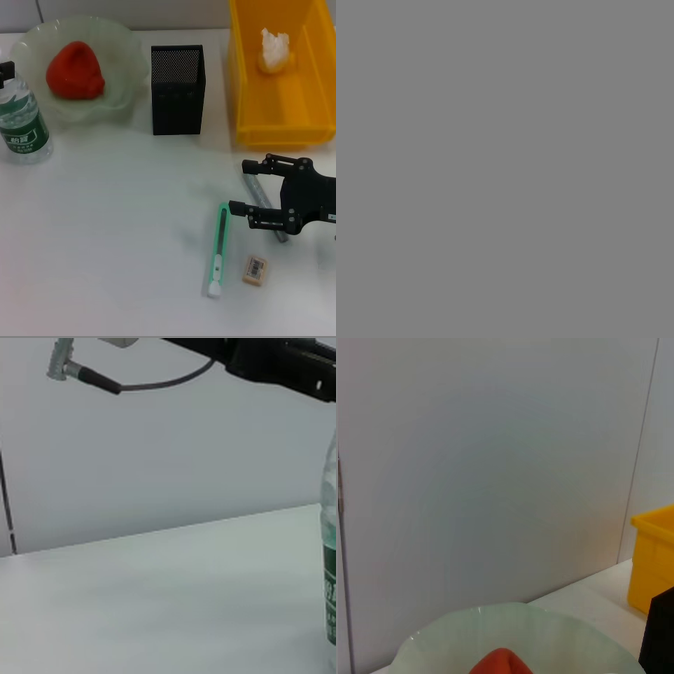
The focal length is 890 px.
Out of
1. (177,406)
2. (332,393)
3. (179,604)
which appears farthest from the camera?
(177,406)

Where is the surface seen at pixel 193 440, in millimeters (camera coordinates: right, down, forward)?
(25, -64, 879)

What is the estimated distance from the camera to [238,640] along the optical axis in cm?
57.2

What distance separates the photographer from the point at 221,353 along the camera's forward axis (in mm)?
451

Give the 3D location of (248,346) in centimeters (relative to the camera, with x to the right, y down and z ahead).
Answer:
(3.9, -7.9, 44.2)

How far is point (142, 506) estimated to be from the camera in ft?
2.902

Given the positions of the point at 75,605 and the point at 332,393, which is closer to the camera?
the point at 332,393

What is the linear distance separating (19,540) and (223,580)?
25.2 centimetres

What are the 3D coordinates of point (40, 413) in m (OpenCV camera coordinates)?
(-0.115, -0.084, 0.847)

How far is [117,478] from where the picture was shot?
0.874 meters

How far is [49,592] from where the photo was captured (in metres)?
0.711

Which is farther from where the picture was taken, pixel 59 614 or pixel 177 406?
pixel 177 406

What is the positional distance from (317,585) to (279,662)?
144 mm

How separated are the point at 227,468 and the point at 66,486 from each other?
15.6 cm

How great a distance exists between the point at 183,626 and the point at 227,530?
24.5 cm

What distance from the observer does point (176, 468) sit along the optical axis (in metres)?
0.882

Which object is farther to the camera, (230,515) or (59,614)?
(230,515)

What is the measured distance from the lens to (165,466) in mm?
880

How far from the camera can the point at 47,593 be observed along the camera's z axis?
71.1 centimetres

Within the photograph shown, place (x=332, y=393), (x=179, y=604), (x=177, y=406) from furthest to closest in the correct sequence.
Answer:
(x=177, y=406)
(x=179, y=604)
(x=332, y=393)

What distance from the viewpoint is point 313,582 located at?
66.7 cm

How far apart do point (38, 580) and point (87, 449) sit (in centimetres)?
16.7

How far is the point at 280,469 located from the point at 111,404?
18.1 centimetres
